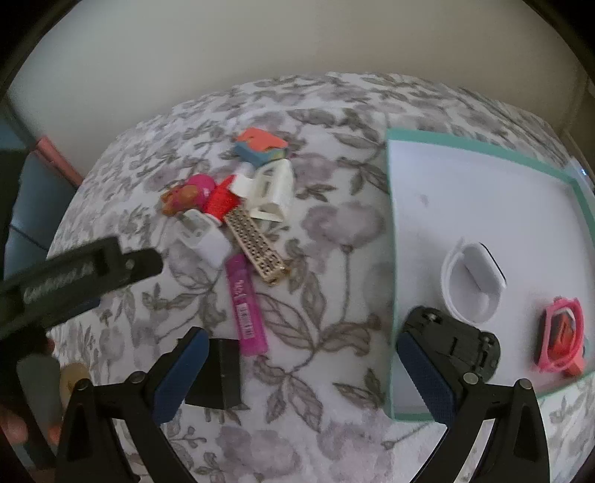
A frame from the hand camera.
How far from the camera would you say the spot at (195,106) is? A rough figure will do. ~0.38 m.
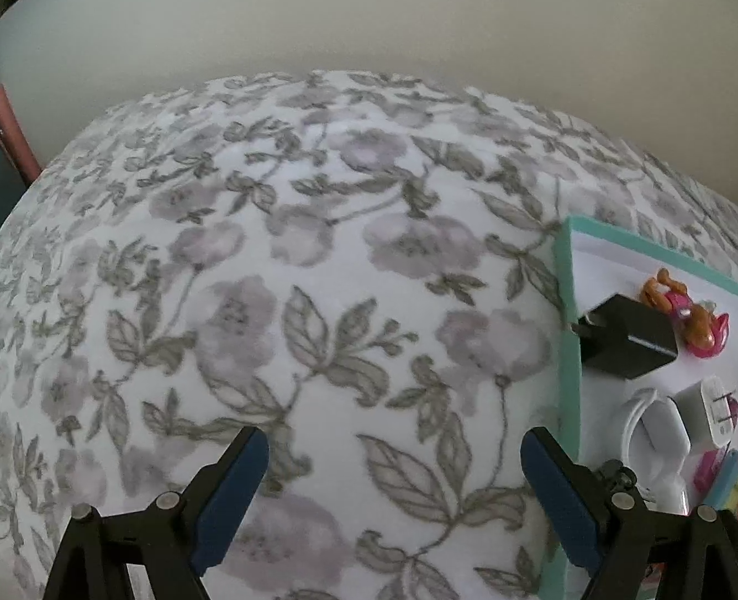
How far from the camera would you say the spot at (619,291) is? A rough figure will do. ~0.19 m.
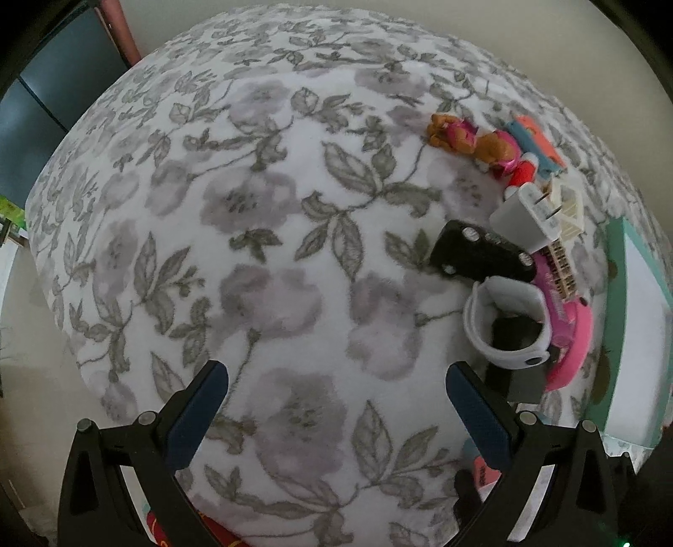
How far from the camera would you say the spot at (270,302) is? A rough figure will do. ~0.15 m.
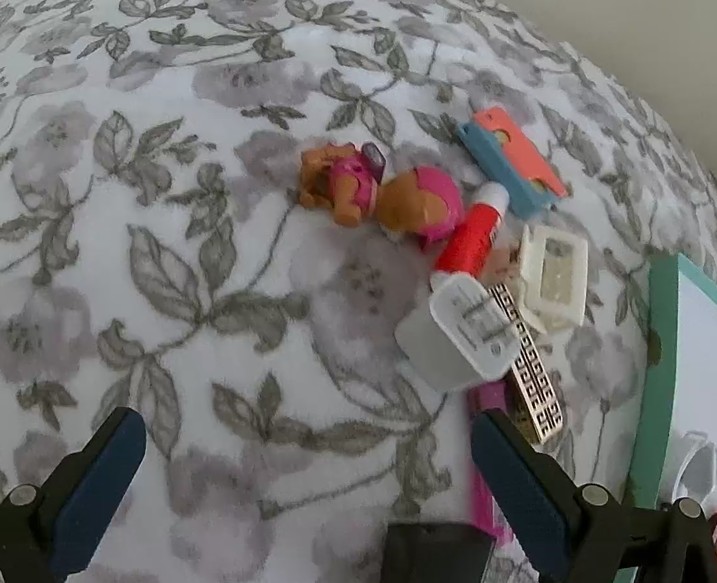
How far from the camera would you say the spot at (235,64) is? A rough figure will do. ~0.21 m.
